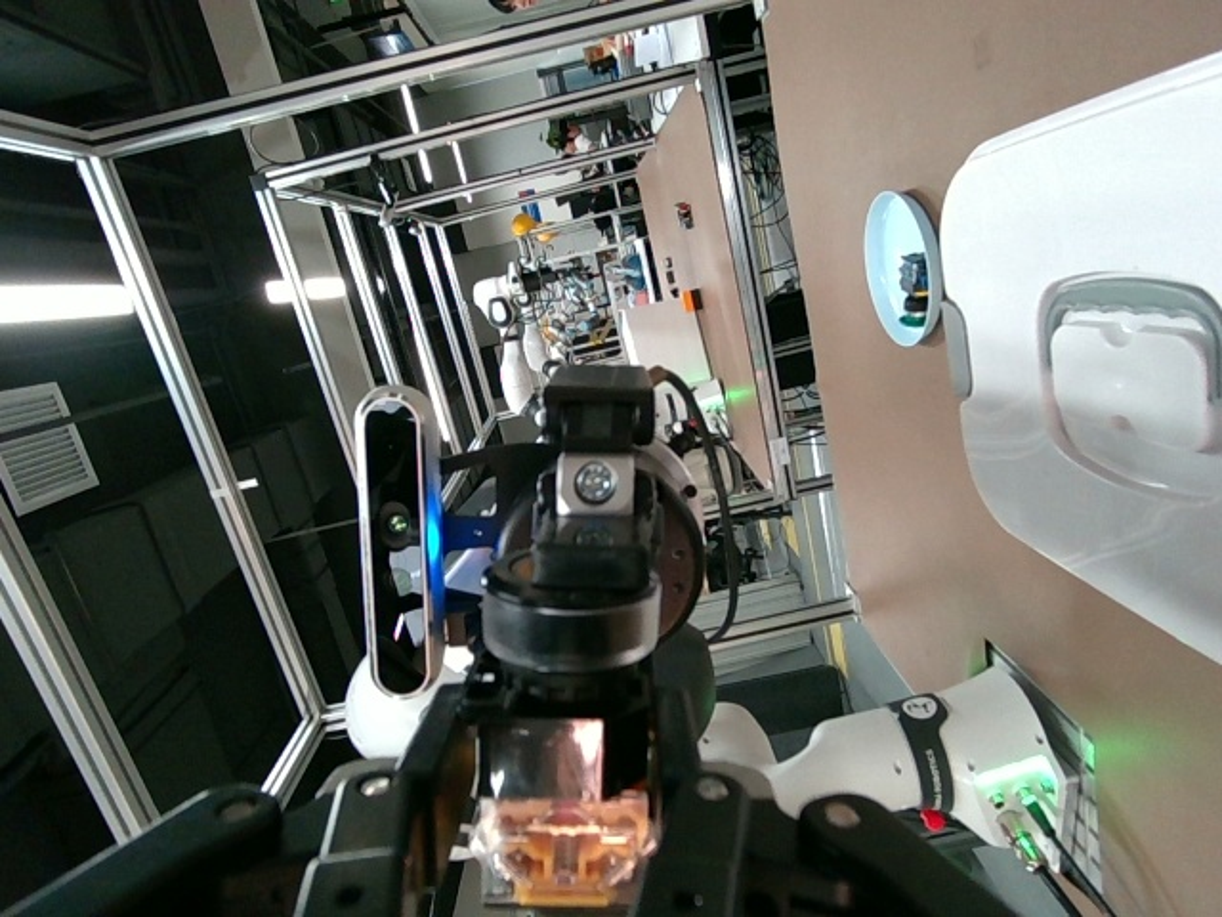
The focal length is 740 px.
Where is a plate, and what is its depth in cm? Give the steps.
Position in the image: (898, 224)
Endpoints: (892, 192), (914, 344)
Span in pixels = sqrt((914 - 892)^2 + (344 - 192)^2) = 154 px
Physical span ≈ 17.4 cm
Depth = focal length * physical span / span in pixels = 740 * 17.4 / 154 = 83.6 cm
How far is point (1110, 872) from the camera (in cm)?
73.6
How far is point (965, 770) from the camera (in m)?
0.76
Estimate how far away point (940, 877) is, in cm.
9.5
